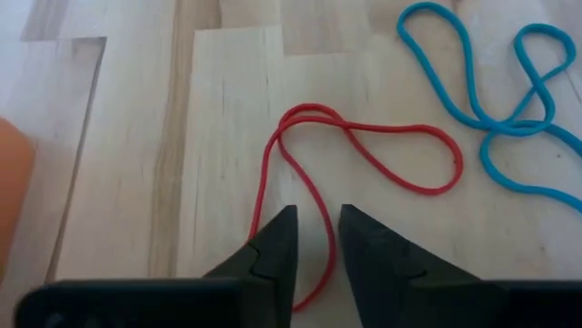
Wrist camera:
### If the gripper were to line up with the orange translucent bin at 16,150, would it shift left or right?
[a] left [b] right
a

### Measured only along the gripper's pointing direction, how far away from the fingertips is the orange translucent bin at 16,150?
1.1 cm.

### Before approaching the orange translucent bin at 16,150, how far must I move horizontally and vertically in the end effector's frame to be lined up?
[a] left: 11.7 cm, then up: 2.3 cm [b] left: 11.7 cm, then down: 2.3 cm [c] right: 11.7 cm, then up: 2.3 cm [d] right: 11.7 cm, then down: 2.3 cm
a

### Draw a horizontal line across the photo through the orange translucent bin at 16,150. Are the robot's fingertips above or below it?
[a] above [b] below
b

